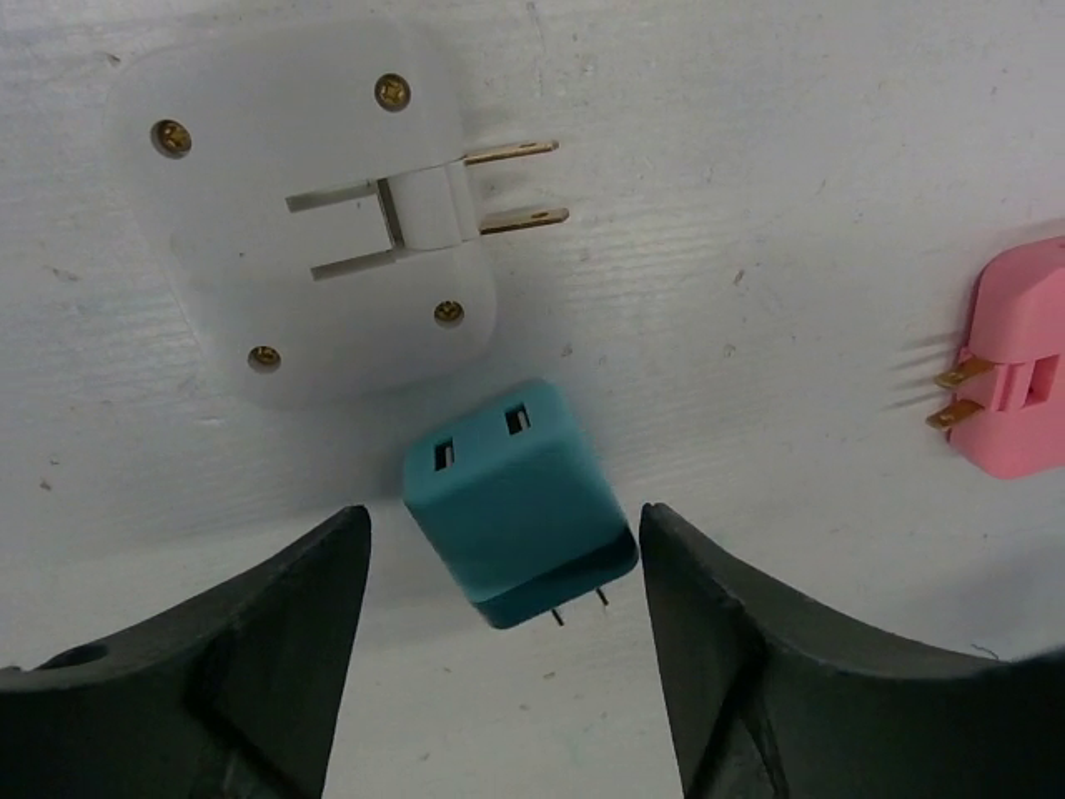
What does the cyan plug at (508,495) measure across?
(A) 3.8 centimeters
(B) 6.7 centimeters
(A) 3.8 centimeters
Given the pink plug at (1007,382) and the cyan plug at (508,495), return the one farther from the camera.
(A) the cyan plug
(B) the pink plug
(B) the pink plug
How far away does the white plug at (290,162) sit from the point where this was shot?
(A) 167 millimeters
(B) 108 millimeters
(B) 108 millimeters
